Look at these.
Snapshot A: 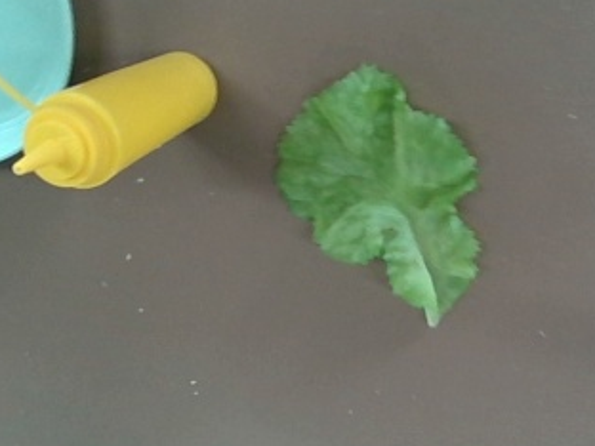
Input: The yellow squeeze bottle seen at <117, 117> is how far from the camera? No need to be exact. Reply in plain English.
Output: Looks like 14 inches.
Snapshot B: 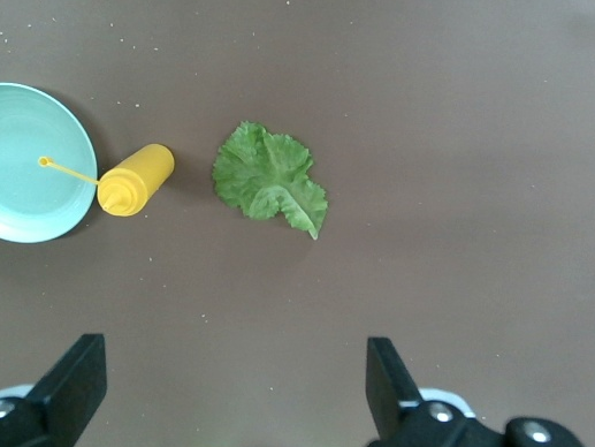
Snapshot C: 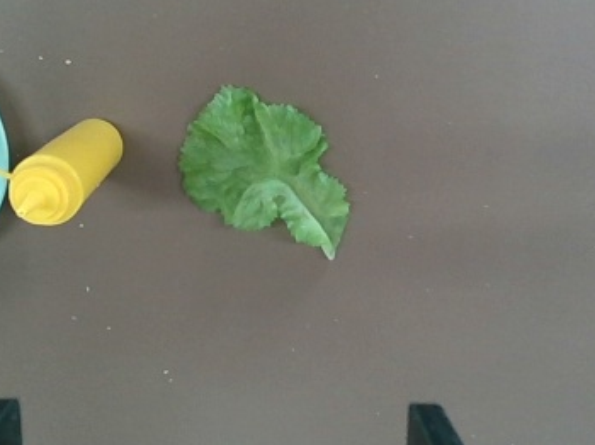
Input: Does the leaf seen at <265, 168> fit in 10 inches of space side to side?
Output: yes
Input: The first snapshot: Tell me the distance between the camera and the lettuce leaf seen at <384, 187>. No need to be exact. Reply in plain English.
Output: About 18 inches from the camera.
